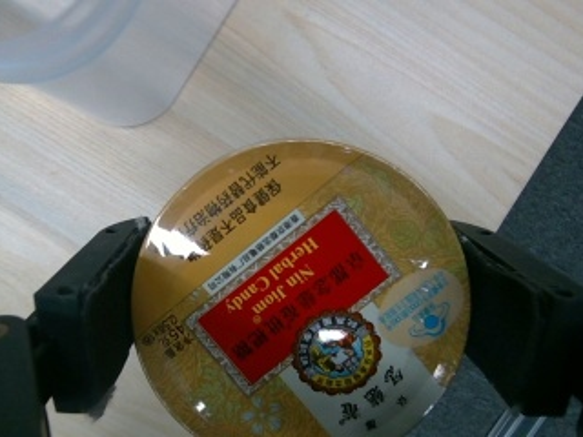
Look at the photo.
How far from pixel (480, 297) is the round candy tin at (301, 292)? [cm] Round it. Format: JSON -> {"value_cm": 4}
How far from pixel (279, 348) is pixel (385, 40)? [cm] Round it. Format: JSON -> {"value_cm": 18}
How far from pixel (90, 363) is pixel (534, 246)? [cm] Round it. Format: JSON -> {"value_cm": 97}
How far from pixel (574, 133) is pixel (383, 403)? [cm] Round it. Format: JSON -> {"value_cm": 100}
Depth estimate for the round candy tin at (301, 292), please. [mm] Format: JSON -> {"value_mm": 70}
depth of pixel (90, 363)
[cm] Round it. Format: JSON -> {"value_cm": 6}
